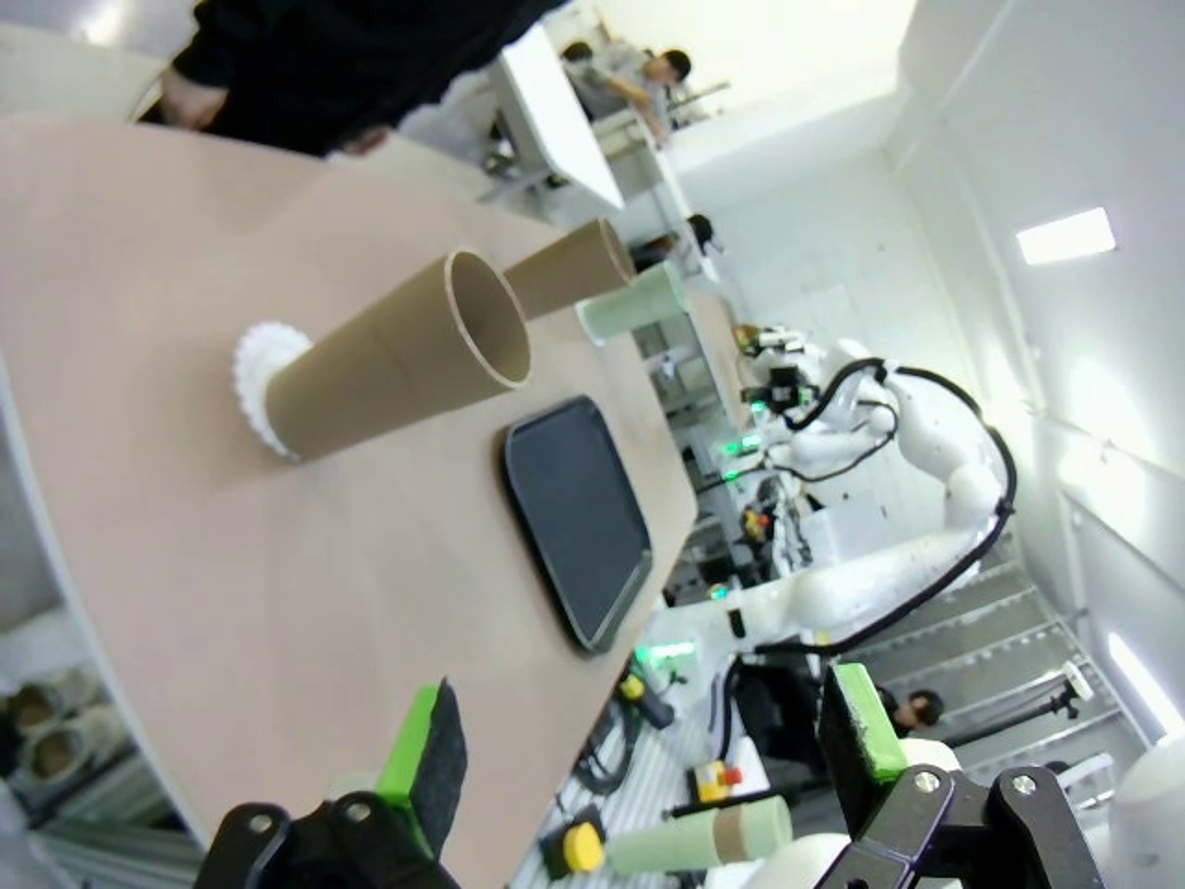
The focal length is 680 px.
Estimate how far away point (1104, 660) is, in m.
3.19
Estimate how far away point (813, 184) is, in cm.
503.6
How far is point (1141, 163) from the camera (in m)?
1.93
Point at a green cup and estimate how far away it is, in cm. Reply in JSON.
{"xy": [652, 297], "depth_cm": 101.9}
